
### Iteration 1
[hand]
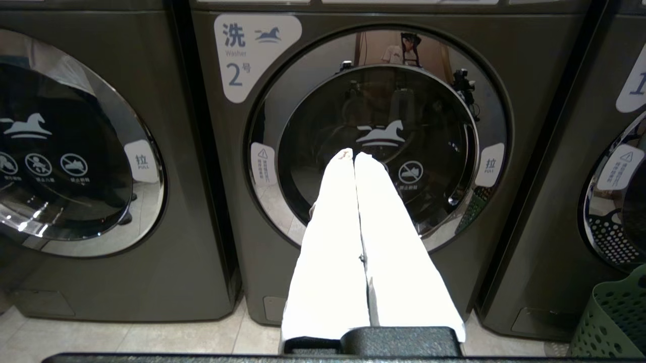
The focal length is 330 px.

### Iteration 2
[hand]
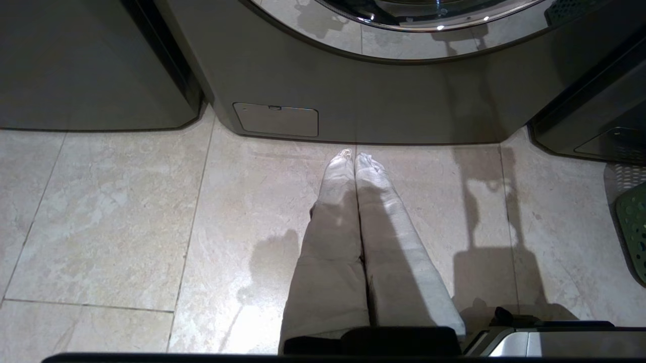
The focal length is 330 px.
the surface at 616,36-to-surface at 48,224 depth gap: 25.0 cm
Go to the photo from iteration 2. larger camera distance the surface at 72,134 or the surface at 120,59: the surface at 72,134
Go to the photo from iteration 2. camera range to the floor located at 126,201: 70.5 cm
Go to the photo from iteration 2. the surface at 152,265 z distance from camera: 66.7 cm
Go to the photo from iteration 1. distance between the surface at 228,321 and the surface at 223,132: 63.8 cm
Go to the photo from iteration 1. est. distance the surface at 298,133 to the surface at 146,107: 29.8 cm
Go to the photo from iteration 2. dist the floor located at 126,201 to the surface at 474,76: 70.7 cm
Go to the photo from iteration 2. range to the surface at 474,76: 51.3 cm
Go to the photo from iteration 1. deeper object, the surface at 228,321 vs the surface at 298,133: the surface at 228,321
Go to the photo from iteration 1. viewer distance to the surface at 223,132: 66.8 cm
